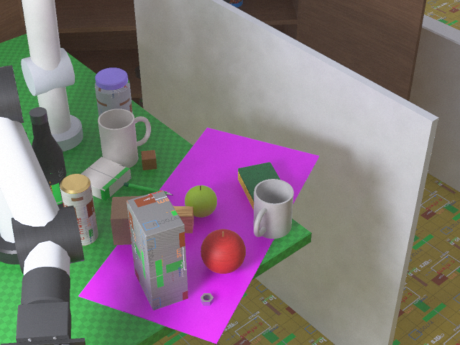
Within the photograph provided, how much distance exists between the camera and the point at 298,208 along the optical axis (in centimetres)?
203.4

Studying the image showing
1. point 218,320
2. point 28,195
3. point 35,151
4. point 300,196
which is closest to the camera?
point 28,195

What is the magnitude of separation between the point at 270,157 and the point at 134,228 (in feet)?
1.482

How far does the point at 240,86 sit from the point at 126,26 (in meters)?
0.656

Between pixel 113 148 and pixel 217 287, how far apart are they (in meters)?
0.392

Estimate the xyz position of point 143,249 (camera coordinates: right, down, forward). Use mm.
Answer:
(-138, 123, 1246)

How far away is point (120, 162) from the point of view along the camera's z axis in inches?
62.61

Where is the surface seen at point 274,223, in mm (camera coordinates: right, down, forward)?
(80, 92, 1417)

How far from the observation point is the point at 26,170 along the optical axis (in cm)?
114.9

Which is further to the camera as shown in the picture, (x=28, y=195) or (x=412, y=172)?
(x=412, y=172)

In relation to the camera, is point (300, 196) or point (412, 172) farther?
point (300, 196)

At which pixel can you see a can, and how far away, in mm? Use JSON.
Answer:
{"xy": [83, 204], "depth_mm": 1366}

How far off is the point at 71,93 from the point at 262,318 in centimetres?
87.5

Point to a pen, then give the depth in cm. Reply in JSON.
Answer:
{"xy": [144, 188], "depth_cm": 154.3}

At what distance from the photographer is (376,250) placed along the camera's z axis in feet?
6.083

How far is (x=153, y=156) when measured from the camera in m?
1.590

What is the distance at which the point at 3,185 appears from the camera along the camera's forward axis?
115.1 cm

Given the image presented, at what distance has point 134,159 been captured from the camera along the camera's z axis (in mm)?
1607

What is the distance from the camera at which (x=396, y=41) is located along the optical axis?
7.444 feet
